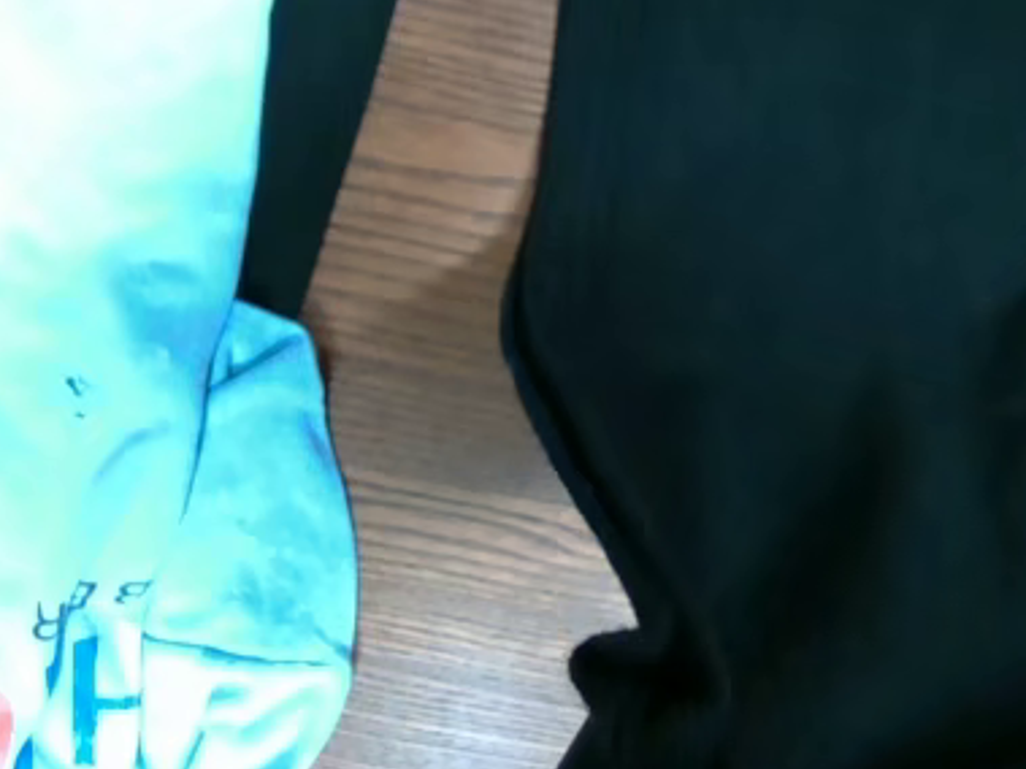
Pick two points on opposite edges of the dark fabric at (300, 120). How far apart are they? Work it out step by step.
Actual size ≈ 2.8 cm
Endpoints: (263, 110), (354, 136)
Size in pixels = √((354 − 263)² + (136 − 110)²) = 95 px
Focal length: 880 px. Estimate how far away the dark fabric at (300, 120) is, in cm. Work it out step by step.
Distance = focal length × actual size / size in pixels = 880 × 2.8 / 95 = 25.9 cm
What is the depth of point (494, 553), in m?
0.32
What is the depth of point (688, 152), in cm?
28.5
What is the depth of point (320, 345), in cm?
30.1
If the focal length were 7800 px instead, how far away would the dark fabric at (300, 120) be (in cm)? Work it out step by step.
Distance = focal length × actual size / size in pixels = 7800 × 2.8 / 95 = 229.9 cm
